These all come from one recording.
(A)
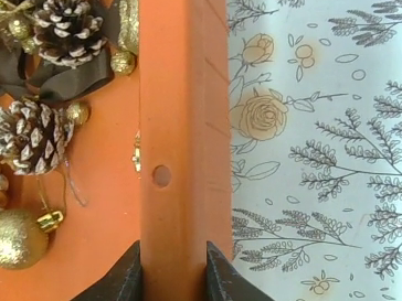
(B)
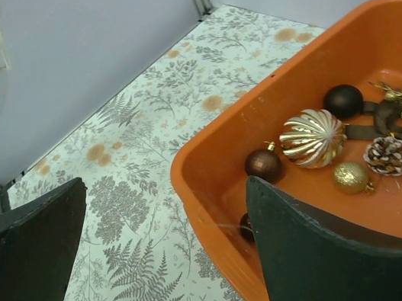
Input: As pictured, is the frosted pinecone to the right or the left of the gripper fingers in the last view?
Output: Right
